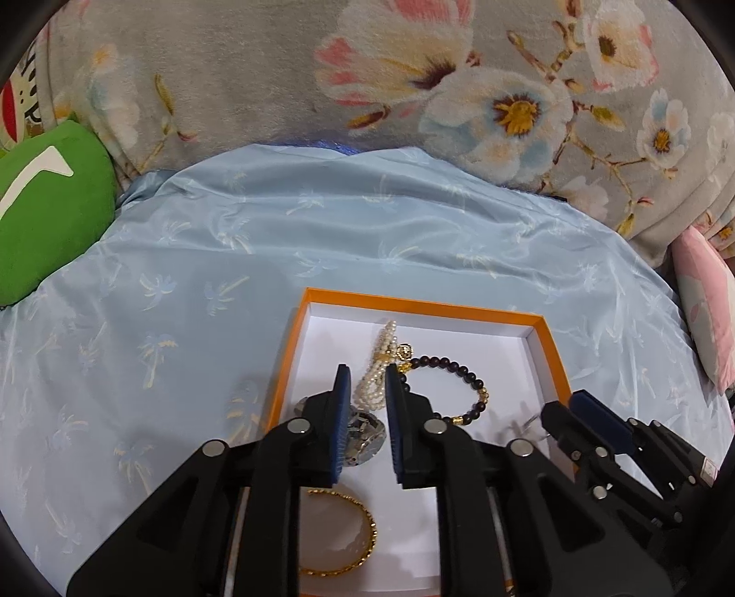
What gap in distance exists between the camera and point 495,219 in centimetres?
30.2

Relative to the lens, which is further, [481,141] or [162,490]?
[481,141]

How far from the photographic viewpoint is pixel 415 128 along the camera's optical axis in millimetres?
320

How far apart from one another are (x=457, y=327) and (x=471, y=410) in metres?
0.074

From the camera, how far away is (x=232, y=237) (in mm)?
282

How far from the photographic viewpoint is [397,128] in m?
0.322

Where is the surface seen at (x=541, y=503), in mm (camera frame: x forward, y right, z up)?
(43, 40, -47)

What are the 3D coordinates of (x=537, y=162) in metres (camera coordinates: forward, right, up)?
(0.339, 0.260, 0.208)

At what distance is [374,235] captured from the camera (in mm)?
291

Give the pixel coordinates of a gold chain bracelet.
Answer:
[349, 533]

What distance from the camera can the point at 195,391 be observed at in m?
0.168

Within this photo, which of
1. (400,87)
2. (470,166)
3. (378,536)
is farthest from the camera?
(470,166)

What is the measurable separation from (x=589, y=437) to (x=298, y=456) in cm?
13.4

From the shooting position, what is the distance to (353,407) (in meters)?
0.171

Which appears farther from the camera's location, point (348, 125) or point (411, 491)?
point (348, 125)

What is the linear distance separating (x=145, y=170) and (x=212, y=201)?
7.82 inches

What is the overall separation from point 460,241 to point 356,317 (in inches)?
5.90

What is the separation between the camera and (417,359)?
0.205 meters
